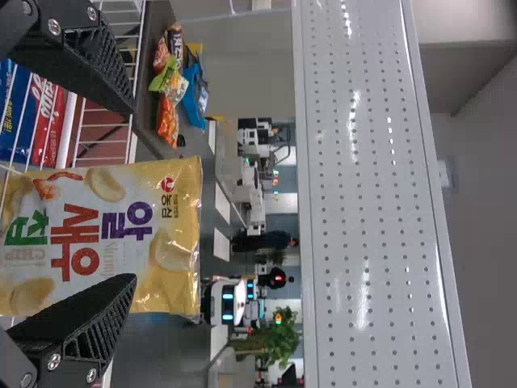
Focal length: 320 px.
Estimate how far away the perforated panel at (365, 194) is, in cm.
41.6
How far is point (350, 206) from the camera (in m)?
0.415
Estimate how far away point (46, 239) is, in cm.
32.9
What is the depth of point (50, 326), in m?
0.109
